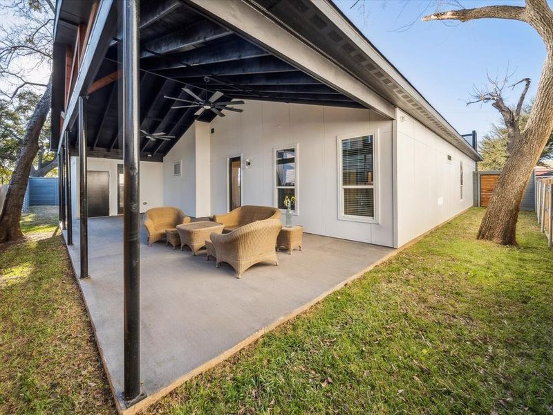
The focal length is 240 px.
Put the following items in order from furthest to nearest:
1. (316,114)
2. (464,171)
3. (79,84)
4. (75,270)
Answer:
1. (464,171)
2. (316,114)
3. (75,270)
4. (79,84)

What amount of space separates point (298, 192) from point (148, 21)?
4.69m

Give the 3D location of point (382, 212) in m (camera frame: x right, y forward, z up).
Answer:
(2.30, 5.28, -0.11)

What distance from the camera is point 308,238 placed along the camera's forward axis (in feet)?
19.9

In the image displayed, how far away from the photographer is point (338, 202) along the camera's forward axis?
5898 mm

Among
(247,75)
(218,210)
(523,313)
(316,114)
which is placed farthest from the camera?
(218,210)

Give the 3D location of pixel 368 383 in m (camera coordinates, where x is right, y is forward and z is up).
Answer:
(0.66, 1.73, -1.25)

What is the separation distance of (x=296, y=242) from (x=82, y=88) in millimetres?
4009

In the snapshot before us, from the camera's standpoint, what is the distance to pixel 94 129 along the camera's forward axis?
920 centimetres

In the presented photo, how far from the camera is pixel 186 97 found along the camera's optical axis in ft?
27.5

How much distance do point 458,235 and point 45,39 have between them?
12.8 m

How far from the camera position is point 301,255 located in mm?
4609

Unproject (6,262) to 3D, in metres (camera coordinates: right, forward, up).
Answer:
(-5.00, 4.50, -1.02)

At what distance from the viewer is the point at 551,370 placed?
72.7 inches

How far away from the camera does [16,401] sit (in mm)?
1591

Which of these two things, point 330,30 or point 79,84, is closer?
point 330,30

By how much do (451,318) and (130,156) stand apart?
329 cm

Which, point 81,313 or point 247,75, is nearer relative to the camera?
point 81,313

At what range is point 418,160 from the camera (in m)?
6.17

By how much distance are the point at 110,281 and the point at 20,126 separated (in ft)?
49.9

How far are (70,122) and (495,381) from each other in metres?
6.88

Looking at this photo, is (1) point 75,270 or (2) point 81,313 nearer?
(2) point 81,313

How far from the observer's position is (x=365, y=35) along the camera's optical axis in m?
2.90
